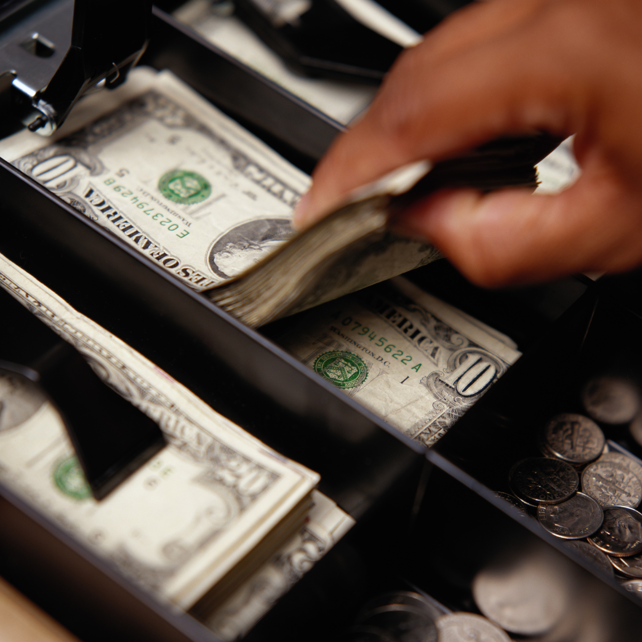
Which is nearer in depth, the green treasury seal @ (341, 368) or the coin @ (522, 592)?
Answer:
coin
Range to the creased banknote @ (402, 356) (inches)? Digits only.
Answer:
11.5
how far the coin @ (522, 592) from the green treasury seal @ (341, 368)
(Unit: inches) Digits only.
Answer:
3.3
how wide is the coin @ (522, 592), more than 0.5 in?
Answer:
yes
